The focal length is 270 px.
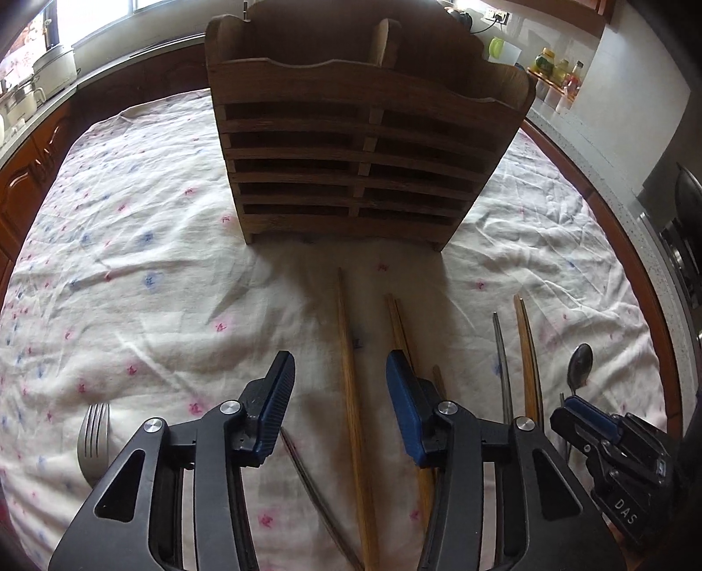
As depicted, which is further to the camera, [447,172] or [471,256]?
[471,256]

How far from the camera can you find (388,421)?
0.125 meters

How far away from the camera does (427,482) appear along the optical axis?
0.353 ft

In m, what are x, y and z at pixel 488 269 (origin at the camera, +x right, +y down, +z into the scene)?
(0.115, -0.015, 0.185)

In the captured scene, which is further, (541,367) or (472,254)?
(472,254)

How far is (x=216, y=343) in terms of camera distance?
0.133m

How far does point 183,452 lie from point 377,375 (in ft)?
0.331

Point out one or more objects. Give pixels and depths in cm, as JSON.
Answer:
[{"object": "wooden rack", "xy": [351, 167], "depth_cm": 12.7}, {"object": "wooden chopstick", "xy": [351, 387], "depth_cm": 13.0}]

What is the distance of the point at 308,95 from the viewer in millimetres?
90

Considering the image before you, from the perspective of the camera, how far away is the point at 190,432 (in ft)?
0.223

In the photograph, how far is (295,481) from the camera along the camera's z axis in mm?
104

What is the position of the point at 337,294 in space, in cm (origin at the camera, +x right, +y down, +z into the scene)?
(0.0, 0.3, 15.7)

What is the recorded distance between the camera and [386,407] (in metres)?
0.128

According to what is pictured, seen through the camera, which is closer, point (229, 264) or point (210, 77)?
point (210, 77)

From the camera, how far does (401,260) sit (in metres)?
0.175

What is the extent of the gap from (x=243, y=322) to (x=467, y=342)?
0.134 m

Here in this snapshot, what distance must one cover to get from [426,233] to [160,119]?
1.195ft

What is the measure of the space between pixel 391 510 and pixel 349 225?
0.539ft
